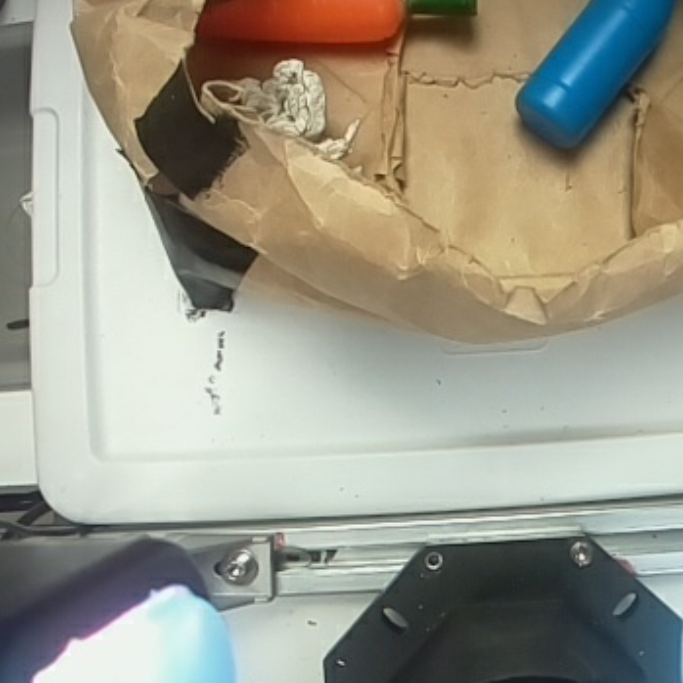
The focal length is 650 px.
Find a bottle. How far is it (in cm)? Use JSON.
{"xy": [615, 36], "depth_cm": 25.9}
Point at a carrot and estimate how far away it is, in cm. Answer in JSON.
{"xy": [304, 8], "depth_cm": 27.0}
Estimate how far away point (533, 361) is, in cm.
27.9
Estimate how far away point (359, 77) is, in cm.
28.6
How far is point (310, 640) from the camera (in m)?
0.28
